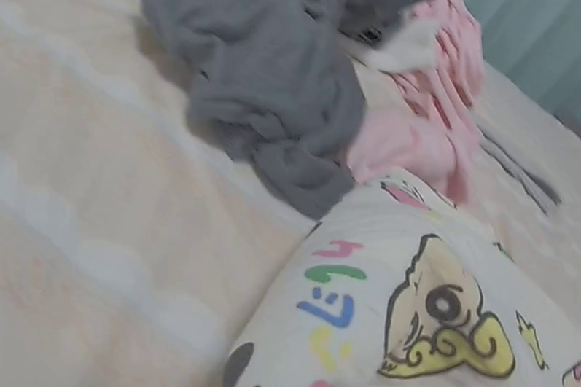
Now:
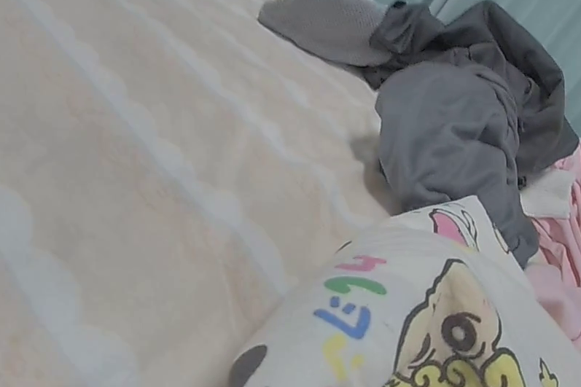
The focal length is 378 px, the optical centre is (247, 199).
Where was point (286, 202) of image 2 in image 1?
[1, 73]
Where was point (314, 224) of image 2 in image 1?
[32, 89]
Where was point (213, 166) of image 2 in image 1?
out of view
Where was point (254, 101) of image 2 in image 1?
out of view
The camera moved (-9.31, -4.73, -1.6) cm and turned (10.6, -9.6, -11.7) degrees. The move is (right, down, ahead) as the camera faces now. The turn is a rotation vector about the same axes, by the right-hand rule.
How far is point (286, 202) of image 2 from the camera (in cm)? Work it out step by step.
Same point in image 1: (1, 73)
Lens distortion: too large to triangulate
Estimated depth ≈ 18.9 cm
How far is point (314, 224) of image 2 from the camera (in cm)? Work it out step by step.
Same point in image 1: (32, 89)
Lens distortion: too large to triangulate
Estimated depth ≈ 18.7 cm
